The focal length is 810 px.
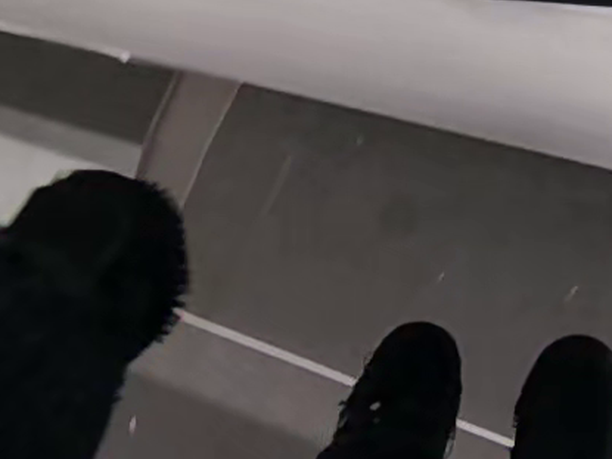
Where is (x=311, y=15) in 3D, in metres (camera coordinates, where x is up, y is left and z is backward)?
(0.080, -0.004, -0.305)

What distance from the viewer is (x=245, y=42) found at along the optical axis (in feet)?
1.20

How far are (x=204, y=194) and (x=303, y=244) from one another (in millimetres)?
82

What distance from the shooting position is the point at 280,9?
0.31 meters

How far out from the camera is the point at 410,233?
1.551 feet

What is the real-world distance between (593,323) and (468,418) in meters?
0.09

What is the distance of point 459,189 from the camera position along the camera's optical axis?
0.46 metres

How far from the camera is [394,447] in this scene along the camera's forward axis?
0.14 metres

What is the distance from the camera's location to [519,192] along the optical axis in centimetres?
44.5

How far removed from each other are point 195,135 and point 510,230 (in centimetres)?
22.8

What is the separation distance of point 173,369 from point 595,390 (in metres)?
0.43

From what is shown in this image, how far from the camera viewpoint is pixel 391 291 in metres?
0.47

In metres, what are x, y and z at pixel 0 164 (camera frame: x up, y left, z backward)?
(0.051, 0.229, -0.674)

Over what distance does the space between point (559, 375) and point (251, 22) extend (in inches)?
9.44

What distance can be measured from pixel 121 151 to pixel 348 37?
0.33 meters

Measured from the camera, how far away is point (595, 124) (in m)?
0.30

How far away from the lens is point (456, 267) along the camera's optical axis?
1.497ft

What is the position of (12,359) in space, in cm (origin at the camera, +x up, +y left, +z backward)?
(-1.0, 2.1, -6.6)
